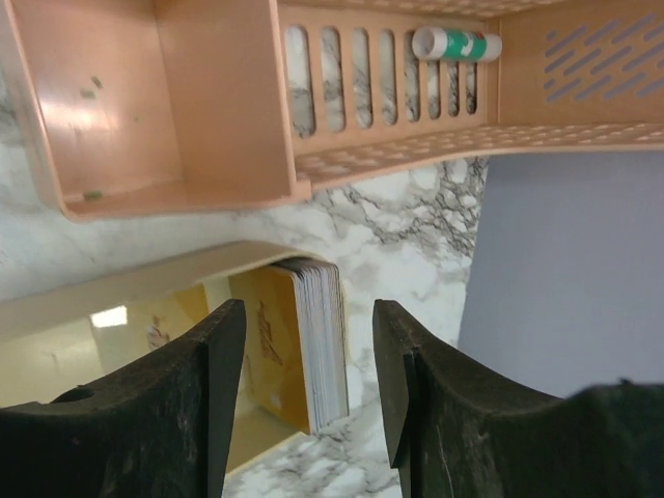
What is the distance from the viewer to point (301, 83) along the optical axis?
0.826 ft

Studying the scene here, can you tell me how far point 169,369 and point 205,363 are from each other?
0.01 meters

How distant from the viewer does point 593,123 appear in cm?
30.5

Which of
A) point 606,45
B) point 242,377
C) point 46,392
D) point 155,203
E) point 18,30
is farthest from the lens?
point 606,45

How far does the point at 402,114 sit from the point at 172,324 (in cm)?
19.9

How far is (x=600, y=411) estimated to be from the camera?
0.112 ft

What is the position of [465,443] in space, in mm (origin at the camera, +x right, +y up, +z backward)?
(17, -24, -56)

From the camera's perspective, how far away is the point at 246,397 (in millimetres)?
251

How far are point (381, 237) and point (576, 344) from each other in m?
0.20

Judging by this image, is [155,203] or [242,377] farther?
[242,377]

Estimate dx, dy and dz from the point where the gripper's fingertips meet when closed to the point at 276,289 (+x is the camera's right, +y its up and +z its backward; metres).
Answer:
(-0.019, 0.000, -0.060)

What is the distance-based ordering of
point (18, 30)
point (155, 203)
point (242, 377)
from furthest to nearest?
point (242, 377)
point (155, 203)
point (18, 30)

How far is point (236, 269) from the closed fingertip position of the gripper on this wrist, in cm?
5.9

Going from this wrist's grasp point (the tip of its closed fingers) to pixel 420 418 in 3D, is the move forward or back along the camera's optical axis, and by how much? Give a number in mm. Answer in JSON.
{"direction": "back", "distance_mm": 67}

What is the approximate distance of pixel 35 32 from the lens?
0.17 meters

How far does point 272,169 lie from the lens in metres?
0.16

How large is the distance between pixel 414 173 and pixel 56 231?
9.16 inches

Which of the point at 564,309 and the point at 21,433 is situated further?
the point at 564,309

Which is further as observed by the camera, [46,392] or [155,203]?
[46,392]

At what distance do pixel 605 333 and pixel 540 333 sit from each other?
0.05m

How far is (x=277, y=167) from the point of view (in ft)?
0.50

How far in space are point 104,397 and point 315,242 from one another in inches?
8.41

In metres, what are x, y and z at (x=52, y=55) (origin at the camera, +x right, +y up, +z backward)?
(-0.108, 0.075, -0.172)

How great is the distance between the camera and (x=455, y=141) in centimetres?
26.6

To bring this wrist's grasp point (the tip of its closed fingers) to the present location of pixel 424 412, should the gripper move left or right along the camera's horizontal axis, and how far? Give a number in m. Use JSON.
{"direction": "right", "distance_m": 0.024}

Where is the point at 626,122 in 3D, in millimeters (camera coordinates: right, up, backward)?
(193, 83, -292)

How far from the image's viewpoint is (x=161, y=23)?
0.632 ft
